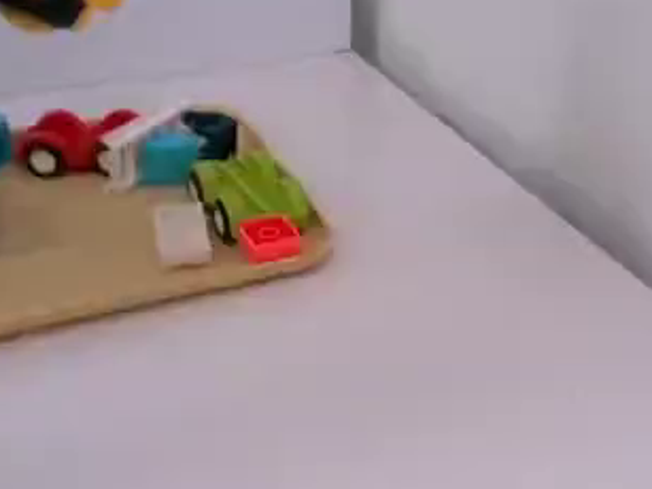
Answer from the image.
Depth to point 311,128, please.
73.4 centimeters.
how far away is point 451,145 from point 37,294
35.3 centimeters.
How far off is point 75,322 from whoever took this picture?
50.0 centimeters.
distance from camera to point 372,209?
61.0 centimeters.
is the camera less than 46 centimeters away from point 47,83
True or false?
False.
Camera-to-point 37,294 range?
51.8 centimeters.
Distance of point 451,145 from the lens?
70.4 centimeters.
